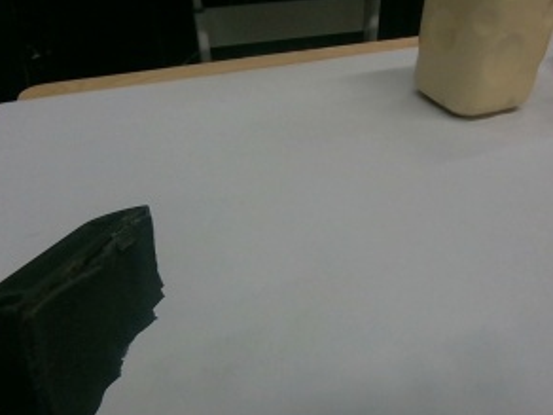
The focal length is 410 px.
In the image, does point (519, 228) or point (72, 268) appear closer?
point (72, 268)

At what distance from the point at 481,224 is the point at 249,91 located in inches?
9.72

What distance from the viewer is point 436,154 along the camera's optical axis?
0.289 meters

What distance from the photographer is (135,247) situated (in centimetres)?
8.2

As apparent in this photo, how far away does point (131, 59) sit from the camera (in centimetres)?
165.9

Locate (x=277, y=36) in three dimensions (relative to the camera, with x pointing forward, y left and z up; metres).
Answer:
(1.756, -0.008, 0.724)

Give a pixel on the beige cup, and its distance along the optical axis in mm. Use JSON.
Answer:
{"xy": [485, 42], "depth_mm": 286}

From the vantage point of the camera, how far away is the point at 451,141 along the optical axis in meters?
0.304

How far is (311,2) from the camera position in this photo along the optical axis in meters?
1.698

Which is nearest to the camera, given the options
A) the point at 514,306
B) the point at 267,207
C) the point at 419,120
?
the point at 514,306

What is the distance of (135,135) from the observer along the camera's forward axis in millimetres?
330

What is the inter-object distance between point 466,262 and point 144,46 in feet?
5.400

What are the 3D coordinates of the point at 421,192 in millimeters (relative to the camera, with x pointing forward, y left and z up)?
(255, -93, 10)

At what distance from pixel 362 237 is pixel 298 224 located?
0.124 feet

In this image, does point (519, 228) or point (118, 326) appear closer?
point (118, 326)

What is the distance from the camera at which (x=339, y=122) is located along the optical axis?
33.5cm

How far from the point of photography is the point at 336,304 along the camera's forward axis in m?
0.191

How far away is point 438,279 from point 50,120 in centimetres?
32.8
